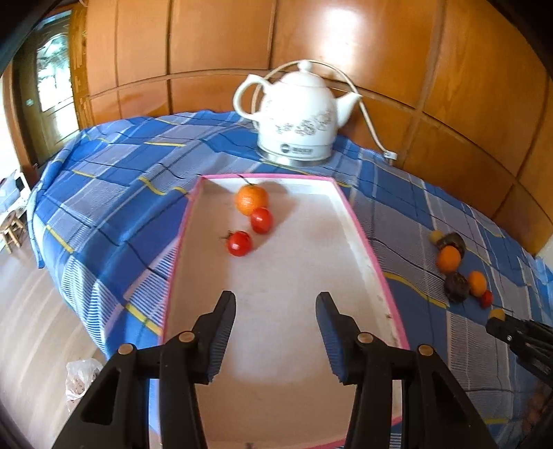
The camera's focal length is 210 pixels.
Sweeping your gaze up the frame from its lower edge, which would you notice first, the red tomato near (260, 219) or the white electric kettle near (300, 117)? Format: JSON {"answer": "the red tomato"}
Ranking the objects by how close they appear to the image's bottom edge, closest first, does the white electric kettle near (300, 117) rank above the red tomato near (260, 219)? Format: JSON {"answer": "no"}
